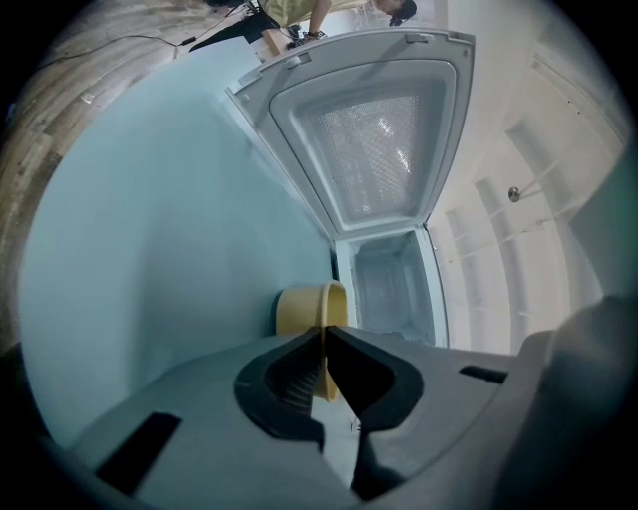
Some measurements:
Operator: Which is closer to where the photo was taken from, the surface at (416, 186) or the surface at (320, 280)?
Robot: the surface at (416, 186)
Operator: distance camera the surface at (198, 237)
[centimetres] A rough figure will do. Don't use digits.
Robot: nine centimetres
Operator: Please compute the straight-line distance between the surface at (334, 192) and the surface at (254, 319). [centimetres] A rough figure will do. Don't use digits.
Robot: twenty-two centimetres
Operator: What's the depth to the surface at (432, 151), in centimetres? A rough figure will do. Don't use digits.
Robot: fifteen centimetres
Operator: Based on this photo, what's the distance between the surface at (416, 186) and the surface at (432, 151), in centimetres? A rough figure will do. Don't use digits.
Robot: seven centimetres
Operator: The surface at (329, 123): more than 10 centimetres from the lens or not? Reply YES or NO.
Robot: YES
